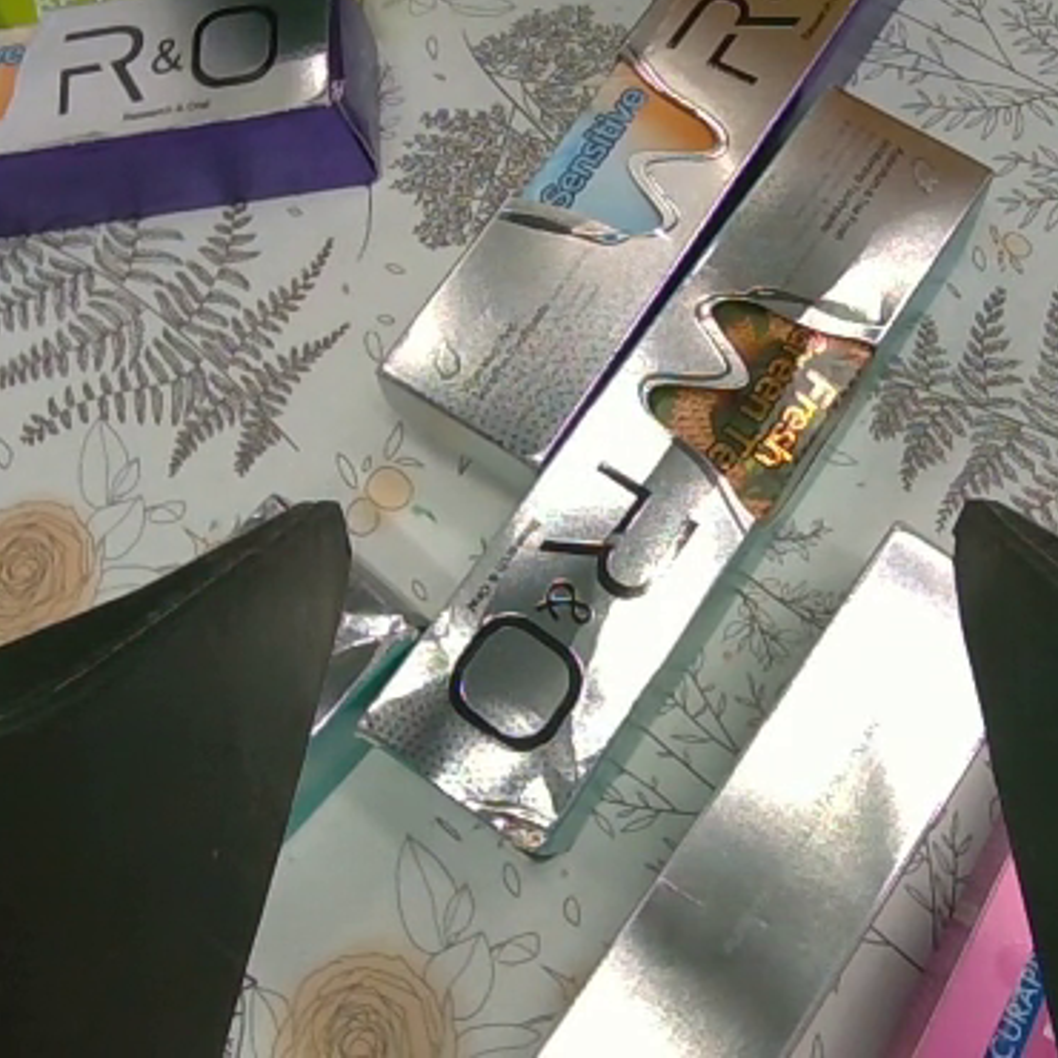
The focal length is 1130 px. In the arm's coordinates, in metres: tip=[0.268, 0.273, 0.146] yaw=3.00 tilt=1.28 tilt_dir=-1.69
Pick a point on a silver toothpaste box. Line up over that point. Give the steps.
Silver toothpaste box: pixel (504, 707)
Where the gripper would land: (690, 659)
Offset right in the picture ≈ -0.037 m
Offset up in the picture ≈ -0.011 m
Picture right, in the arm's axes = (cos(yaw), sin(yaw)) = (cos(3.00), sin(3.00)) = (-0.990, 0.141)
Picture up, in the arm's axes = (-sin(yaw), cos(yaw)) = (-0.141, -0.990)
Move = offset right × picture right + offset up × picture up = -0.037 × (-0.990, 0.141) + (-0.011) × (-0.141, -0.990) = (0.038, 0.006) m
Goal = tip + move = (0.268, 0.273) + (0.038, 0.006) = (0.306, 0.279) m
Length of the move = √(0.038² + 0.006²) = 0.038 m
Lined up already (within 0.02 m)? 0.038 ≥ 0.02, so no
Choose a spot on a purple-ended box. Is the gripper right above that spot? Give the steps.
Purple-ended box: pixel (201, 98)
Where the gripper would land: (690, 659)
Offset right in the picture ≈ -0.125 m
Offset up in the picture ≈ 0.143 m
Picture right, in the arm's axes = (cos(yaw), sin(yaw)) = (cos(3.00), sin(3.00)) = (-0.990, 0.141)
Picture up, in the arm's axes = (-sin(yaw), cos(yaw)) = (-0.141, -0.990)
Move = offset right × picture right + offset up × picture up = -0.125 × (-0.990, 0.141) + 0.143 × (-0.141, -0.990) = (0.104, -0.159) m
Goal = tip + move = (0.268, 0.273) + (0.104, -0.159) = (0.372, 0.114) m
Length of the move = √(0.104² + (-0.159)²) = 0.190 m
Lined up (within 0.02 m)? 0.190 ≥ 0.02, so no
